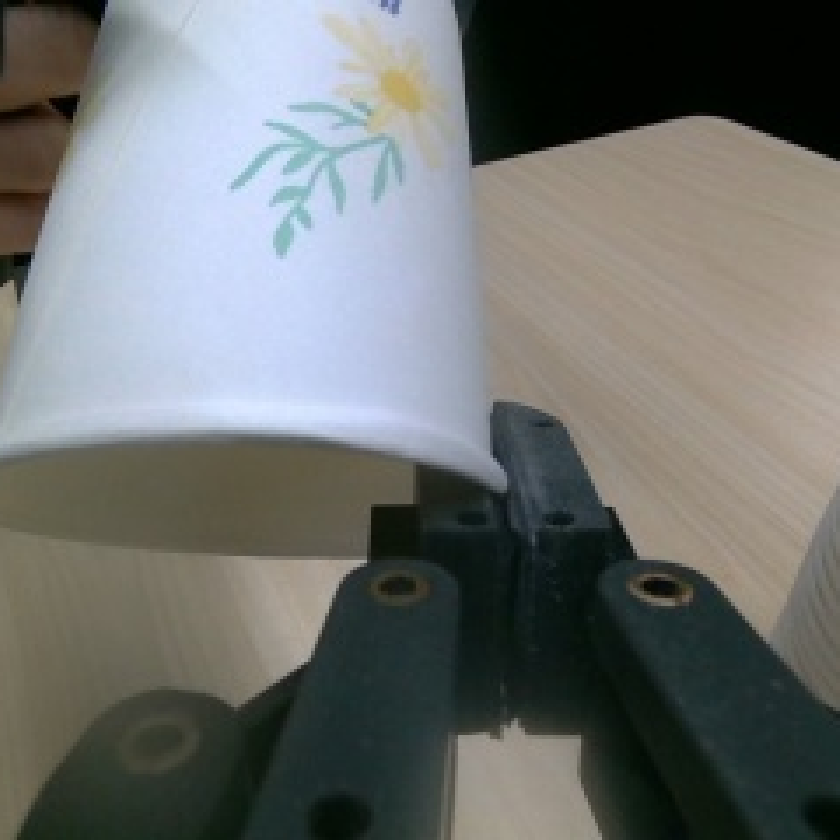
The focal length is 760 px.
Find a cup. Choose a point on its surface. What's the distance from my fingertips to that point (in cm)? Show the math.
Where the fingertips would meet: at (475, 463), depth ≈ 11.2 cm
Cup: at (243, 383), depth ≈ 7.4 cm
Ahead = object depth - fingertip depth = 7.4 - 11.2 = -3.8 cm
Right of the fingertips ≈ -2.6 cm
Down from the fingertips ≈ -1.0 cm
Total distance = √(ahead² + right² + down²) = √((-3.8)² + (-2.6)² + (-1.0)²) = 4.7 cm
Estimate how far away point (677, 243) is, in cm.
44.6
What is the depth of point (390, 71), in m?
0.09
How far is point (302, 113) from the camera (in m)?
0.09
